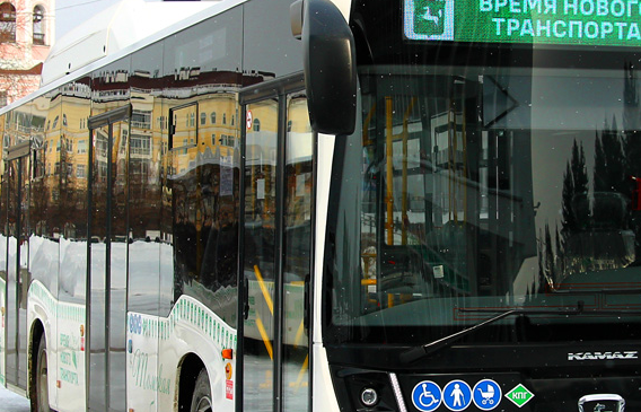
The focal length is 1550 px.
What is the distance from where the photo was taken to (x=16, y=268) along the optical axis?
15152 millimetres

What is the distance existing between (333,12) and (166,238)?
3.59 m

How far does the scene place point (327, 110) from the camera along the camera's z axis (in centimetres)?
644

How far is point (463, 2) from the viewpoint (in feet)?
23.0

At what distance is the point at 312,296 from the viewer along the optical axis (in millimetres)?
6927

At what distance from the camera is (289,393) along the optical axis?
289 inches

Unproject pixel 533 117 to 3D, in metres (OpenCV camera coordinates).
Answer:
(0.95, -0.39, 6.90)

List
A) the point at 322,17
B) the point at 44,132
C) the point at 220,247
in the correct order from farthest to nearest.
the point at 44,132, the point at 220,247, the point at 322,17

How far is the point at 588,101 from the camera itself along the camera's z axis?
6988 millimetres

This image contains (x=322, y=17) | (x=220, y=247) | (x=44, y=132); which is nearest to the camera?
(x=322, y=17)

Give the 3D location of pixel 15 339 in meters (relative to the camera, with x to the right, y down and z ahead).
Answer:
(-2.95, 1.29, 15.25)

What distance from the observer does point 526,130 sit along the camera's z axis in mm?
6865

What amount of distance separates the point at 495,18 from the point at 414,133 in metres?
0.68

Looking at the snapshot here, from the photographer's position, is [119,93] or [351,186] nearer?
[351,186]

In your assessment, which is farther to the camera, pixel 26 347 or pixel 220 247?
pixel 26 347

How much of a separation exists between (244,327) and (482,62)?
207cm

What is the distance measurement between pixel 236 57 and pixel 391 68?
1.84 m

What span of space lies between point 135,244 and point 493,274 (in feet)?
14.3

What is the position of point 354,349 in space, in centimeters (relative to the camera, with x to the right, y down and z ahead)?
(15, 63, 679)

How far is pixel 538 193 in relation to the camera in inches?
268

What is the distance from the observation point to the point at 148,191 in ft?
33.6

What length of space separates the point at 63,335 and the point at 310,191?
623cm
